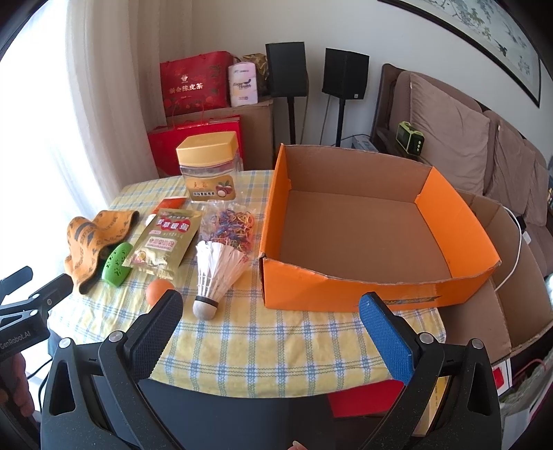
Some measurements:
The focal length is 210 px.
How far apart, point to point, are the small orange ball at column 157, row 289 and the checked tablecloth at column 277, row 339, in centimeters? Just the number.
14.5
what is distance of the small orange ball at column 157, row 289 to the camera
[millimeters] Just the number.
214
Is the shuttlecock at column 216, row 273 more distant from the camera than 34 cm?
No.
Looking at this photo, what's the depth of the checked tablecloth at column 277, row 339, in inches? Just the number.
8.1
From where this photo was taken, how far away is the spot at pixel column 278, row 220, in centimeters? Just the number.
26.3
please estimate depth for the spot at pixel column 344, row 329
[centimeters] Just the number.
20.9
